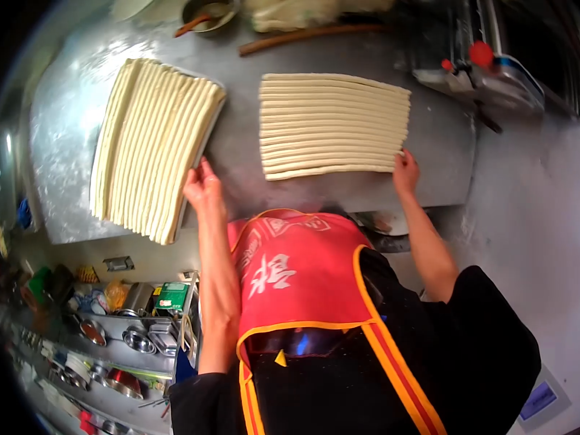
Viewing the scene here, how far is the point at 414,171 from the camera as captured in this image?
1.759 feet

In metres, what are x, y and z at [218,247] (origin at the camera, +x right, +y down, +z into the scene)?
(-0.138, 0.056, 0.407)

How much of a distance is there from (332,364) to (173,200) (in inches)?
19.23

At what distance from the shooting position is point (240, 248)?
0.491 m

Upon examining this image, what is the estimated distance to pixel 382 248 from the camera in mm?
902

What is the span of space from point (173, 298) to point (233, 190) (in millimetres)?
1105

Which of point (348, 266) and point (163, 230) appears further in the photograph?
point (163, 230)

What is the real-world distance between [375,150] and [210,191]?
437 mm

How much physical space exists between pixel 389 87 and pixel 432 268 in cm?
47.5

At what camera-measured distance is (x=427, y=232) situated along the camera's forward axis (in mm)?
424

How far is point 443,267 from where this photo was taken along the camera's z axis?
0.363m

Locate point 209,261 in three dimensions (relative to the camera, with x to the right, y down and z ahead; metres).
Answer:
(-0.154, 0.081, 0.394)

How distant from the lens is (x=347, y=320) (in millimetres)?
202

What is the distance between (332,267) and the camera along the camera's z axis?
0.290 meters

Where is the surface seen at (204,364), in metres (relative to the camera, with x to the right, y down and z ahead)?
(-0.137, 0.218, 0.264)

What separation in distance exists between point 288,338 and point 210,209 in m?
0.294

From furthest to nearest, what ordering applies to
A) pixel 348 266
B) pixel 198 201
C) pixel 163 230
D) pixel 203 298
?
1. pixel 163 230
2. pixel 198 201
3. pixel 203 298
4. pixel 348 266

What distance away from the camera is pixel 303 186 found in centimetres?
60.0

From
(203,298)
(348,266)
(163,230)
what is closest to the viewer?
(348,266)

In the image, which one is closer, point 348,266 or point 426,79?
point 348,266

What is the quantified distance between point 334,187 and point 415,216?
0.244 metres

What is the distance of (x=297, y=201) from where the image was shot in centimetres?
61.9

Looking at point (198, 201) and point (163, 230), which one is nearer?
point (198, 201)
